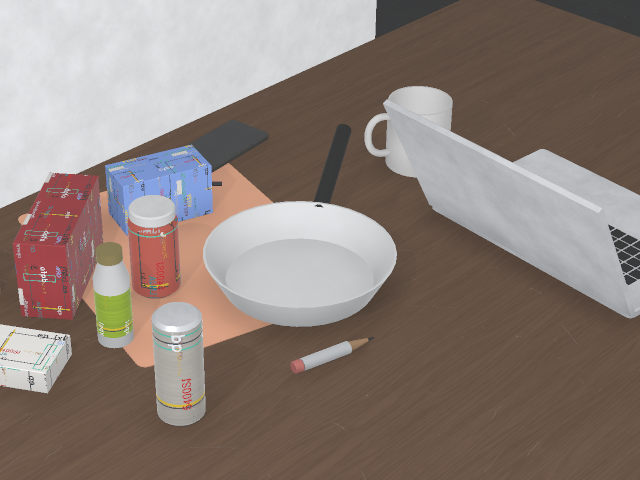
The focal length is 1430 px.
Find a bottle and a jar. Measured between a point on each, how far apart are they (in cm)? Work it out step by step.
Bottle: pixel (112, 297), depth ≈ 163.1 cm
Jar: pixel (154, 246), depth ≈ 170.7 cm
Difference across the image ≈ 7.0 cm
Depth difference = 170.7 - 163.1 = 7.6 cm
Straight-line distance = sqrt(difference across the image^2 + depth difference^2) = sqrt(7.0^2 + 7.6^2) = 10.3 cm
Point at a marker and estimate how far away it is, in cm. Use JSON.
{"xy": [326, 355], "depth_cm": 164.5}
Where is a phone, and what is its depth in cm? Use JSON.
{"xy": [228, 142], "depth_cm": 207.3}
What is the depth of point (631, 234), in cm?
187.3
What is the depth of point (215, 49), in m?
2.547
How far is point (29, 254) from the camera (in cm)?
166.9
